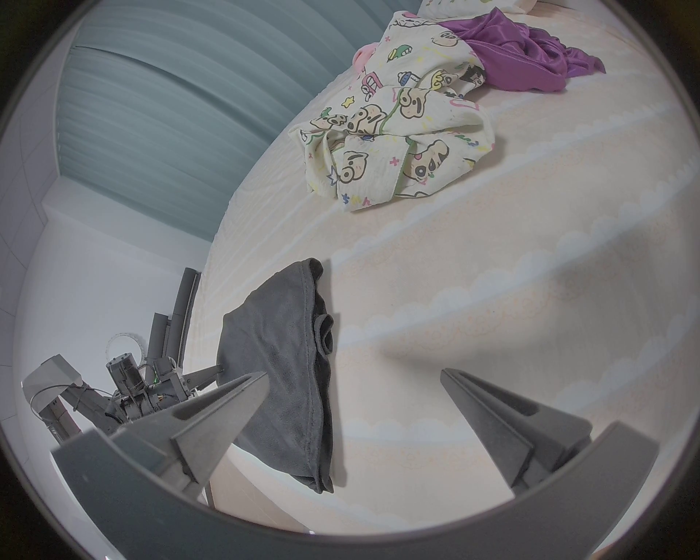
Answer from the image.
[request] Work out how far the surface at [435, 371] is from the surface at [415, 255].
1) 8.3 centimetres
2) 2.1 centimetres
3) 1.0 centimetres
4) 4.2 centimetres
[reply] 1
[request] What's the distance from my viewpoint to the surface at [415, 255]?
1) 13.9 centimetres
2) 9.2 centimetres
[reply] 1
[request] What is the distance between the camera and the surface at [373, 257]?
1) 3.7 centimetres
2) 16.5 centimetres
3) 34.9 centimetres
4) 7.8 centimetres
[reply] 2
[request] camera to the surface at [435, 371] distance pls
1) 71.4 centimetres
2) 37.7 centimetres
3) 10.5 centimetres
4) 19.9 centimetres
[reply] 3
